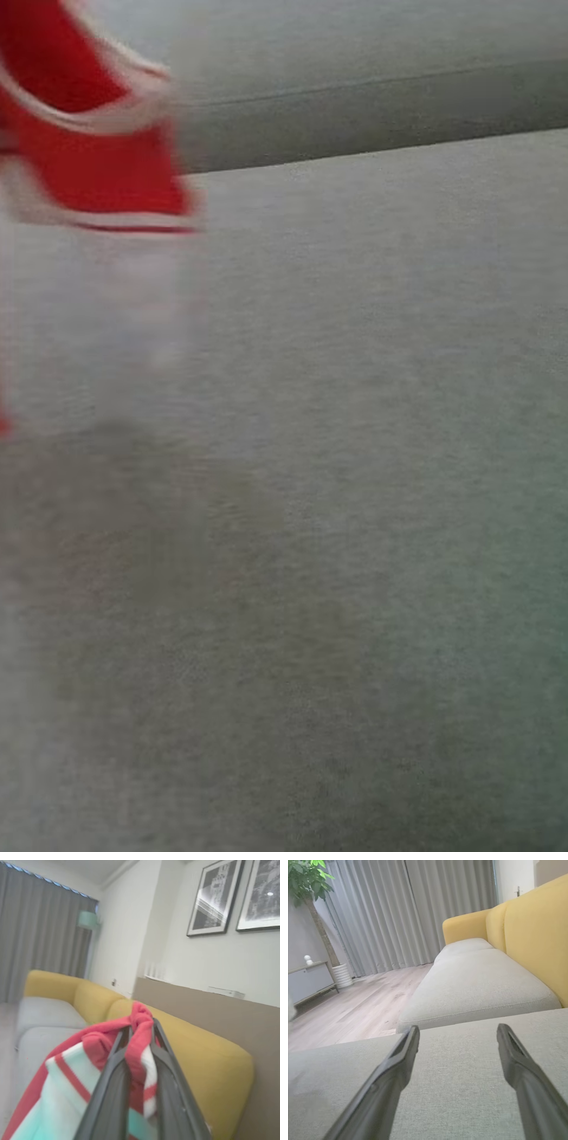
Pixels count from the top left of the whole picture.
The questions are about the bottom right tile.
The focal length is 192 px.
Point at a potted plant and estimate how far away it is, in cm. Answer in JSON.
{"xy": [311, 891], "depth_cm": 259.1}
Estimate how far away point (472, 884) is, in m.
3.150
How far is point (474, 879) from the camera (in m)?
3.122
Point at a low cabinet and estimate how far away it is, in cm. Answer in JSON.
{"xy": [303, 980], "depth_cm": 228.3}
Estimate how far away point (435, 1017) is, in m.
0.616
